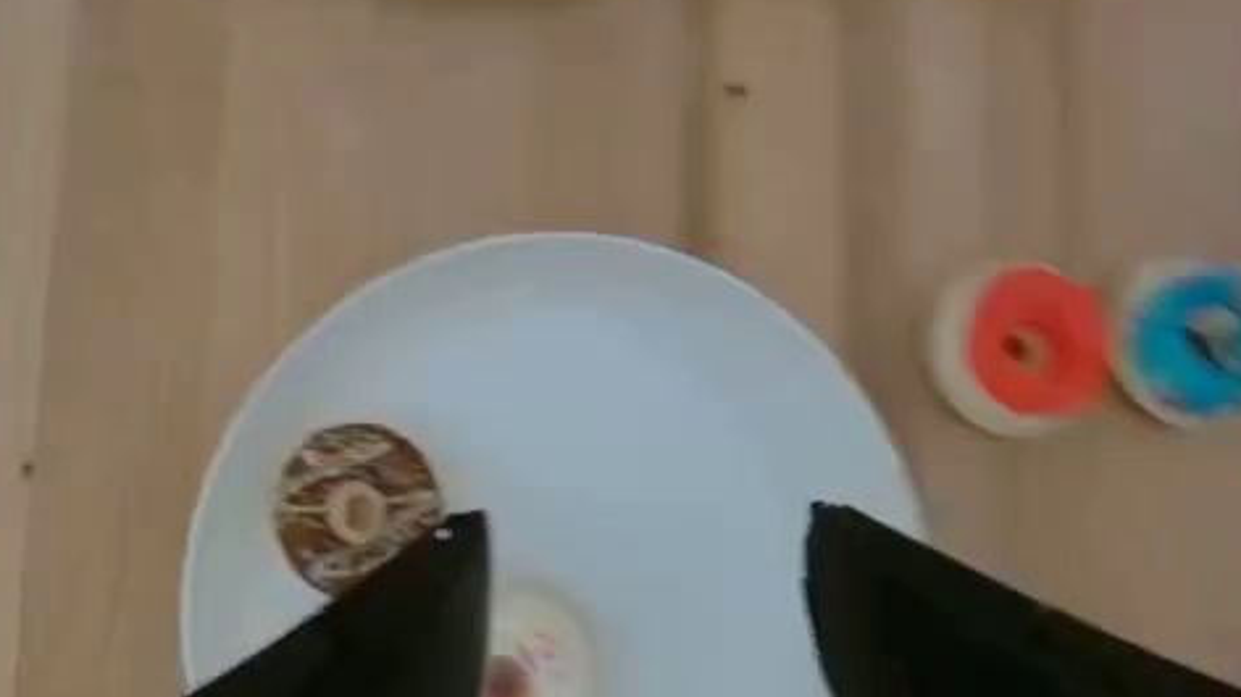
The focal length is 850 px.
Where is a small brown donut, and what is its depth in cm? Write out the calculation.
Pixel: (358, 503)
Opposite edges: (283, 544), (416, 449)
Size in pixels = √((416 - 283)² + (544 - 449)²) = 163 px
True size ≈ 4.2 cm
Depth = focal length · true size / size in pixels = 850 · 4.2 / 163 = 21.9 cm
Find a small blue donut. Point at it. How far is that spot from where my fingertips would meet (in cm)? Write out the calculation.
Where the fingertips would meet: at (641, 528), depth ≈ 11.0 cm
Small blue donut: at (1205, 340), depth ≈ 24.1 cm
Ahead = object depth - fingertip depth = 24.1 - 11.0 = 13.1 cm
Right of the fingertips ≈ 17.4 cm
Down from the fingertips ≈ -3.0 cm
Total distance = √(ahead² + right² + down²) = √(13.1² + 17.4² + (-3.0)²) = 22.0 cm
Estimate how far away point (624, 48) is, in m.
0.258
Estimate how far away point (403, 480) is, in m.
0.225
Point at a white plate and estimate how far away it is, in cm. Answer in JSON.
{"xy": [634, 414], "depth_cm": 24.2}
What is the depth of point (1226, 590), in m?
0.249
